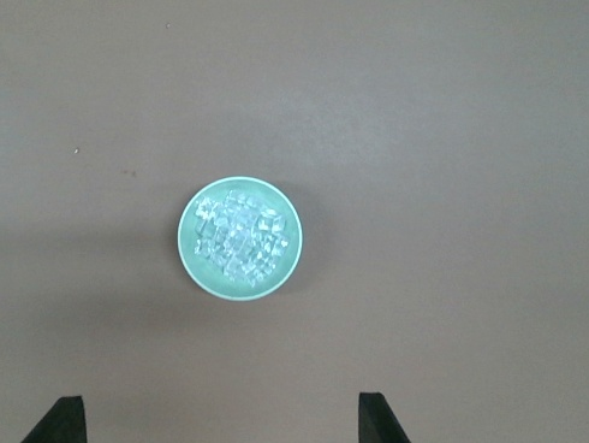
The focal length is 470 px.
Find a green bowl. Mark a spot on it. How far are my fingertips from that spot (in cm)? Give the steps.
Where the fingertips would meet: at (222, 402), depth ≈ 16.4 cm
Green bowl: at (208, 276), depth ≈ 53.0 cm
Forward = object depth - fingertip depth = 53.0 - 16.4 = 36.6 cm
Right of the fingertips ≈ -4.0 cm
Down from the fingertips ≈ -1.1 cm
Straight-line distance = sqrt(forward^2 + right^2 + down^2) = sqrt(36.6^2 + (-4.0)^2 + (-1.1)^2) = 36.8 cm
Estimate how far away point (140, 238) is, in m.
0.555
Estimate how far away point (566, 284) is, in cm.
56.3
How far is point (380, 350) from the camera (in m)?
0.574
